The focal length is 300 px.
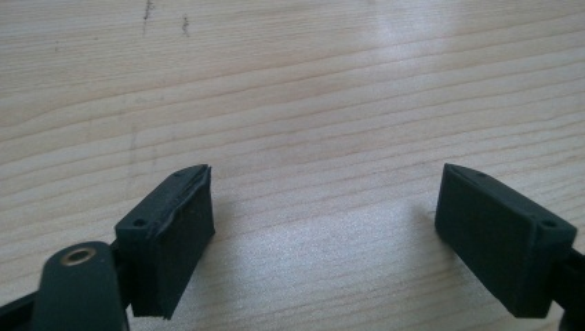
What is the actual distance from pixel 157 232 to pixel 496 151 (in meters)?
0.124

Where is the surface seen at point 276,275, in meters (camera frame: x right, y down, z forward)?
(-0.005, 0.036, 0.097)

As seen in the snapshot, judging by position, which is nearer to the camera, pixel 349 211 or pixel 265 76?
pixel 349 211

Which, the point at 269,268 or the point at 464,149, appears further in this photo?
the point at 464,149

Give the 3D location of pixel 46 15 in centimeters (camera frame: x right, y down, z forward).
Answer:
(-13.3, -8.1, 16.1)

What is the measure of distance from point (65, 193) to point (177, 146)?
0.144 feet

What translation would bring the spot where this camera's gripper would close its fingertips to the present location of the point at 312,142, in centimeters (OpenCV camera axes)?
(-0.2, -1.7, 0.7)

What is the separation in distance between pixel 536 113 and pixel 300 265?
0.119m

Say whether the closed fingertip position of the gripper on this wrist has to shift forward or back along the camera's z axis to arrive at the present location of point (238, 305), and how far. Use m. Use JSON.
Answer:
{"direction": "back", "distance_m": 0.020}

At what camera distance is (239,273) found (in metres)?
0.098

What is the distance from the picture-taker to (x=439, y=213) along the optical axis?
98 mm

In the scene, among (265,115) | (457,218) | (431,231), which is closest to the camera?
(457,218)

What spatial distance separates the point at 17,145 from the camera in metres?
0.122

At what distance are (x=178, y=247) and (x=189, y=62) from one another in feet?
0.336

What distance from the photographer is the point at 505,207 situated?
67mm

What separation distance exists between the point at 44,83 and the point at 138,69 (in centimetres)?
4.3

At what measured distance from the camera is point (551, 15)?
156 millimetres

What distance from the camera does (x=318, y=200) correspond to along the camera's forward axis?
10.9cm

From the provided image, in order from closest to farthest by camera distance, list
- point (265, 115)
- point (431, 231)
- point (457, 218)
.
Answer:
point (457, 218)
point (431, 231)
point (265, 115)

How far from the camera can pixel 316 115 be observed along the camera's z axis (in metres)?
0.127

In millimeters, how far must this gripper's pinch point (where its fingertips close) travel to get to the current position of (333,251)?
25

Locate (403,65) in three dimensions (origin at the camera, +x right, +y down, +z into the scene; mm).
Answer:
(52, -47, 139)

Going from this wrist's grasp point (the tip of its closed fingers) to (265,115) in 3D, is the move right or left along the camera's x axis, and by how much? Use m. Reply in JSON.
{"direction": "left", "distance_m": 0.021}

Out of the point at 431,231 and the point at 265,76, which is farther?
the point at 265,76

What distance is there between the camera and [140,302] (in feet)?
0.206

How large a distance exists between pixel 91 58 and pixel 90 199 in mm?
77

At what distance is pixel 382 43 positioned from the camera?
0.147m
